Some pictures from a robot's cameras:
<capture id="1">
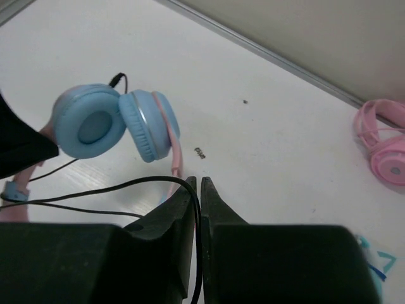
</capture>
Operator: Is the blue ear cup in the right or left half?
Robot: left
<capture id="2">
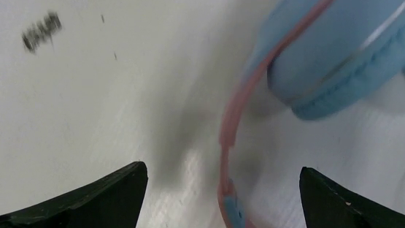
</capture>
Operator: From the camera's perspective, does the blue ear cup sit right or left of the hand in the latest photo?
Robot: right
